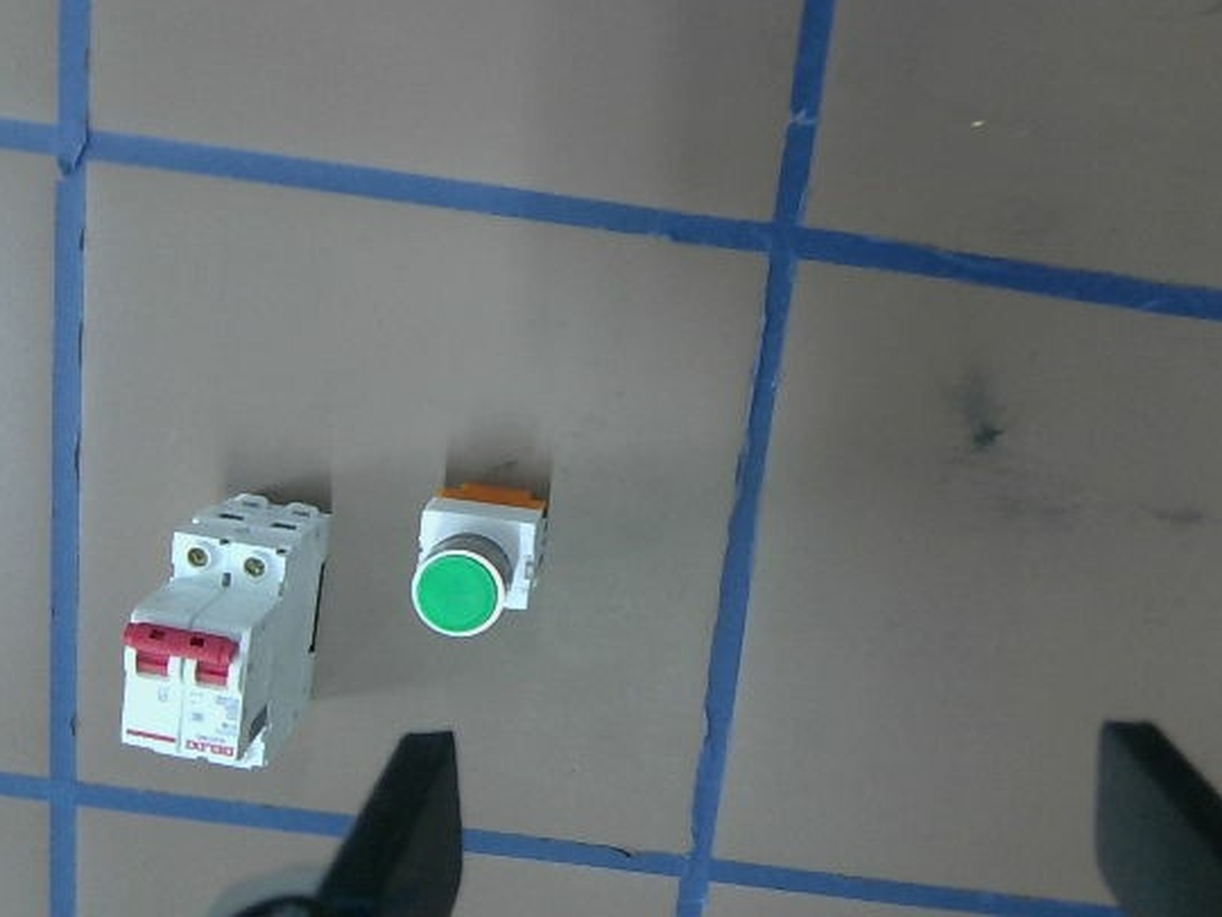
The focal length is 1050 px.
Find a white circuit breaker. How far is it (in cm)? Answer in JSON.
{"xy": [220, 630], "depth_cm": 30.5}
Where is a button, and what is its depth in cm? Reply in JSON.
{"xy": [476, 564], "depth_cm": 30.9}
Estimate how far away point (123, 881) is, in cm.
39.6
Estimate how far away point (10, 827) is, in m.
0.39
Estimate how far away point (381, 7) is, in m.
0.34
